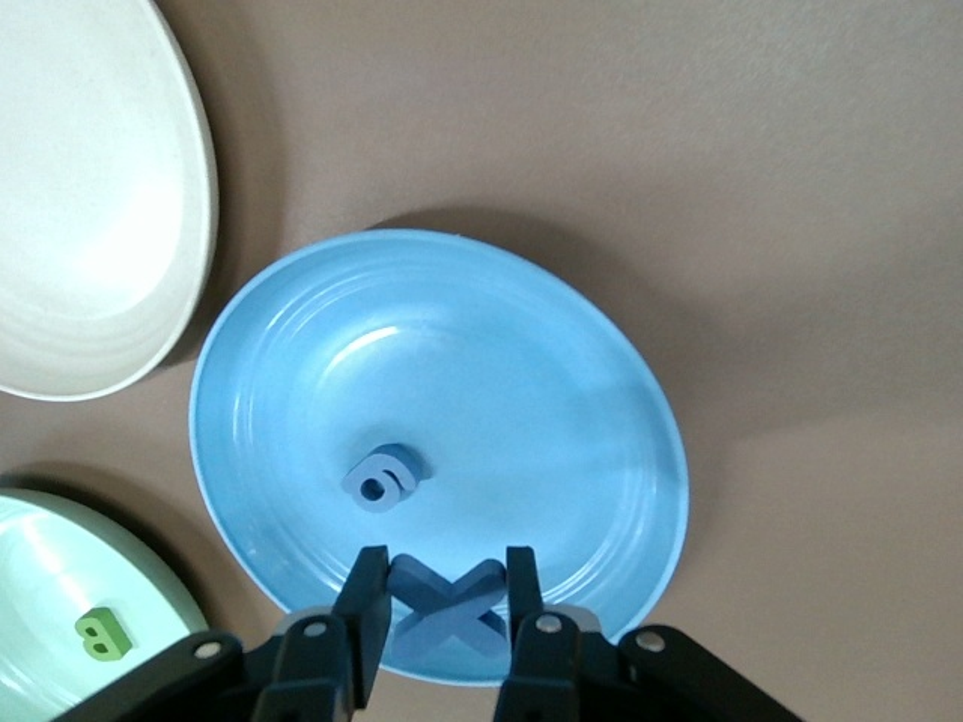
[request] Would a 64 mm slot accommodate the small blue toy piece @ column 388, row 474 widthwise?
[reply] Yes
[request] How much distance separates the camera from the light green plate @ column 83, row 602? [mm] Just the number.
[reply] 330
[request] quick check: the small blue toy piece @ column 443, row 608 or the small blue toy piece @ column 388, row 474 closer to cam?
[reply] small blue toy piece @ column 443, row 608
